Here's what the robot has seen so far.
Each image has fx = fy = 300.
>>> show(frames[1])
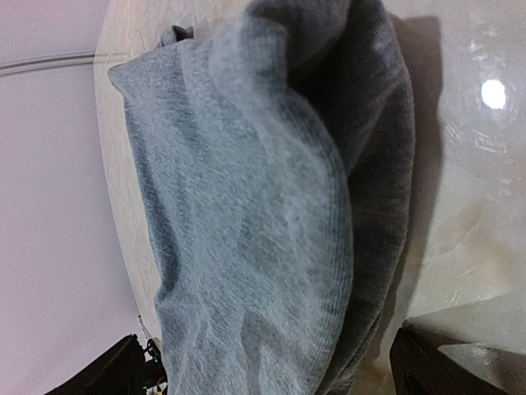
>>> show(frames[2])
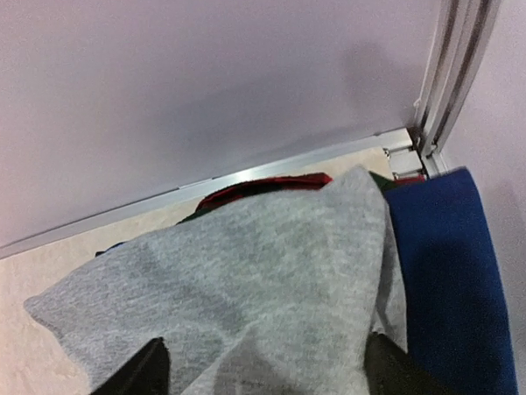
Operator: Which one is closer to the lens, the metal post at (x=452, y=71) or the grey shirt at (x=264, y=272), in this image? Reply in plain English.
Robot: Going with the grey shirt.
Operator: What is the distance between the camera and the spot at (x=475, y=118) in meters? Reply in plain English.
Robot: About 0.209 meters.
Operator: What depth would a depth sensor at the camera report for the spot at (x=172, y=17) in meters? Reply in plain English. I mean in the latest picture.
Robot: I'd say 0.149 meters.
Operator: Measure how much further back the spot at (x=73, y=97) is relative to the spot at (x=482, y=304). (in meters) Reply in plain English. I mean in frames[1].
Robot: Approximately 0.573 meters.
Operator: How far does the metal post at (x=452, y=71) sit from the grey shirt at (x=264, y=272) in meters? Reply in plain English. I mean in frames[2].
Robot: About 0.214 meters apart.
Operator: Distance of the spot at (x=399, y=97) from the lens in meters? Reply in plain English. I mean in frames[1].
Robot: Its depth is about 0.063 meters.
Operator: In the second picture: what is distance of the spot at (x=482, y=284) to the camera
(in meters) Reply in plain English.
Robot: 0.119 meters.
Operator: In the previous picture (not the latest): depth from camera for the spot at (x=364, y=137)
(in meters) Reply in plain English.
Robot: The depth is 0.065 meters.
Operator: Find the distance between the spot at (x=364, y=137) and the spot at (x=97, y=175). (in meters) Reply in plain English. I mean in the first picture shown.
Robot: That's roughly 0.769 meters.
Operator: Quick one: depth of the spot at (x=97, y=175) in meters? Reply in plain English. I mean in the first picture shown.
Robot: Estimated at 0.688 meters.
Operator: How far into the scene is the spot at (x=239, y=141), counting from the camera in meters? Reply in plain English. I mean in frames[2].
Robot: Around 0.279 meters.
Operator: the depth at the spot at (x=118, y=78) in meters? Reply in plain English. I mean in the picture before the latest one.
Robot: 0.197 meters, roughly.
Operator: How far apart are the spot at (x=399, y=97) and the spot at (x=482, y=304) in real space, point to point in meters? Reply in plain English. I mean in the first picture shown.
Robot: That's roughly 0.063 meters.
